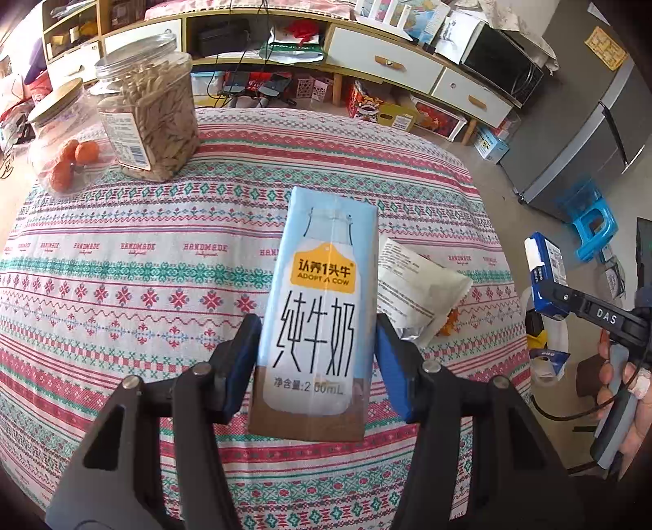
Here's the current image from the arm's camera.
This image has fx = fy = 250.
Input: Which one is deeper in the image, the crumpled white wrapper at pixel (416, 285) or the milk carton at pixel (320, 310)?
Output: The crumpled white wrapper
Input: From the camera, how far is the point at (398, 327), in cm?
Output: 20.3 cm
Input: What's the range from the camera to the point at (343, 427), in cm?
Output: 8.0 cm
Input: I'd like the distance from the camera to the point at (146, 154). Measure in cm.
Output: 19.2 cm
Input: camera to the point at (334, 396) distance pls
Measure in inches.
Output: 3.3 in
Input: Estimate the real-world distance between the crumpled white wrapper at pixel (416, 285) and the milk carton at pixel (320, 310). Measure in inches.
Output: 5.3 in
